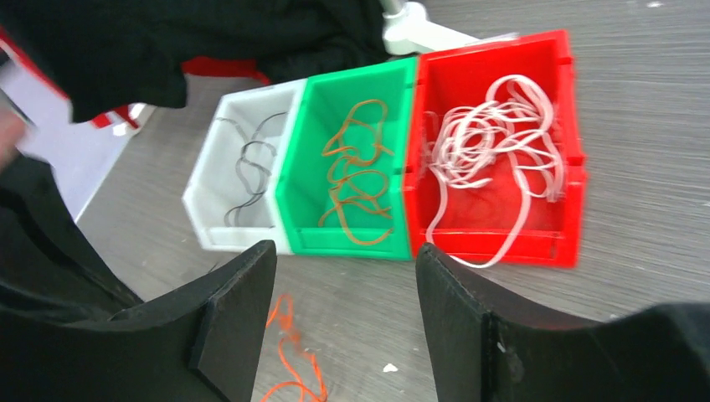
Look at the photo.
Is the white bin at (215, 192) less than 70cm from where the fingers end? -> Yes.
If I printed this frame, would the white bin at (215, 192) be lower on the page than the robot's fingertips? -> No.
